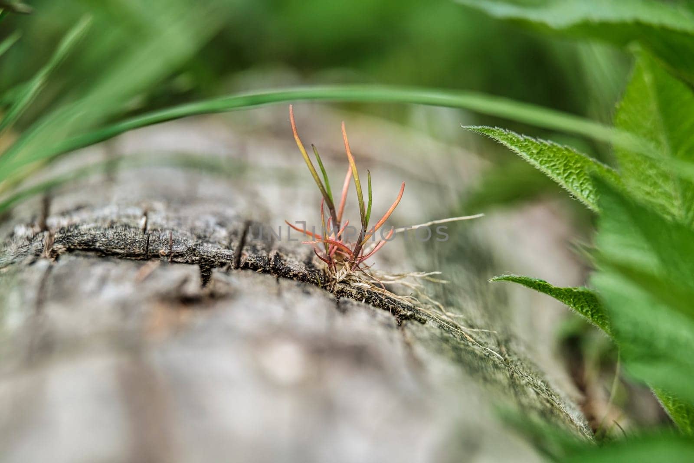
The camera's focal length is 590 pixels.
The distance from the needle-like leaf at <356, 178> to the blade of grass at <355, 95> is 0.025 m.
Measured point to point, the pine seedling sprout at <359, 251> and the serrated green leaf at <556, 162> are 0.048 m apart.
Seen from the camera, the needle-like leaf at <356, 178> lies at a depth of 0.135 m.
